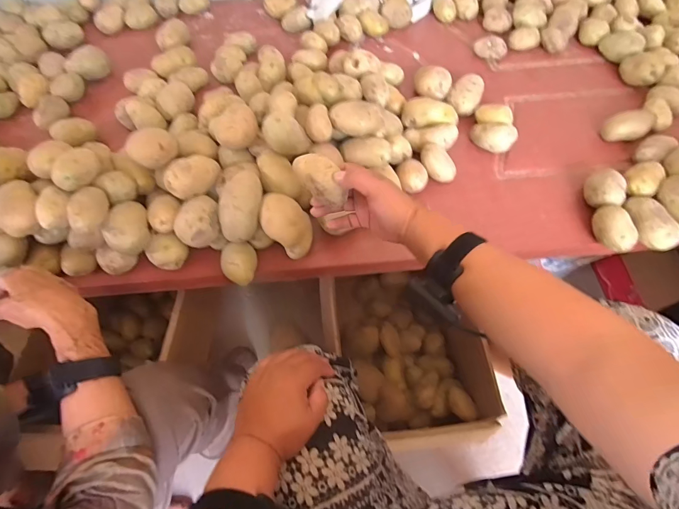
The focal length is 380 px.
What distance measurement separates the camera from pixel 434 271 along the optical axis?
1.349 ft

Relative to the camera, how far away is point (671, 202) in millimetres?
584

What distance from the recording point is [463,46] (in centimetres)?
82.9

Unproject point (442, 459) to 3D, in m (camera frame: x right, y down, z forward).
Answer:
(0.230, 0.456, 0.834)

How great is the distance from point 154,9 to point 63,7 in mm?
194

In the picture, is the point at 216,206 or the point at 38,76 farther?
the point at 38,76

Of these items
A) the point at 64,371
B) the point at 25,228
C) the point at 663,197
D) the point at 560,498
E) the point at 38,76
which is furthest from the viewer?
the point at 38,76

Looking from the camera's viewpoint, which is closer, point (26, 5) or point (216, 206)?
point (216, 206)

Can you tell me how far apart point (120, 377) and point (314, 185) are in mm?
320

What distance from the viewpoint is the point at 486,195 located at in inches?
25.65

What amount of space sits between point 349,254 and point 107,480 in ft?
1.392

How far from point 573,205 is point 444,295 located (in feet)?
1.209

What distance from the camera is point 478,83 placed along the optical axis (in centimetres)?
70.6

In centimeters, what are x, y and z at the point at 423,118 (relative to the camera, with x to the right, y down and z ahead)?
(15.0, -24.3, 67.1)

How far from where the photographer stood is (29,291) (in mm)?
419

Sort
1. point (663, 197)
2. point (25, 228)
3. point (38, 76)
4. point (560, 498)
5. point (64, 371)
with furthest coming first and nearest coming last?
point (38, 76) → point (663, 197) → point (25, 228) → point (64, 371) → point (560, 498)

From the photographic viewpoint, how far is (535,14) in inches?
32.38

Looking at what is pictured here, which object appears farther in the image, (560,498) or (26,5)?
(26,5)

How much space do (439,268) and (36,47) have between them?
0.964m

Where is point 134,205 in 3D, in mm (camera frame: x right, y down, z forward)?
(-299, -72, 547)

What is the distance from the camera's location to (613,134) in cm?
67.5

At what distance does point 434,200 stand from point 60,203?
555mm

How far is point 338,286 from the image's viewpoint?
3.184 feet
